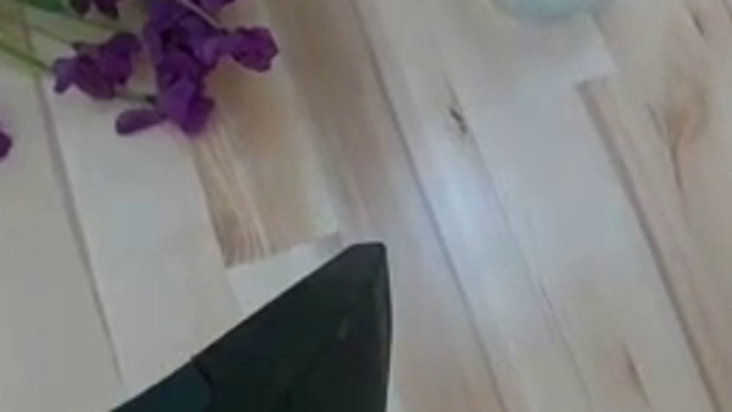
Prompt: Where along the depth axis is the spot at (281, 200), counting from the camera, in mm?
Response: 349 mm.

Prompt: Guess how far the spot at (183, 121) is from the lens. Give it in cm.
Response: 35.1 cm.

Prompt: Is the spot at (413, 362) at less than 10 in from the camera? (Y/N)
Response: N.

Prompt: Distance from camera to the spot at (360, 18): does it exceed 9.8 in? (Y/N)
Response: Y.

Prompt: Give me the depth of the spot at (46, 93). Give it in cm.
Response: 35.3 cm.

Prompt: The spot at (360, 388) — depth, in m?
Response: 0.092 m.

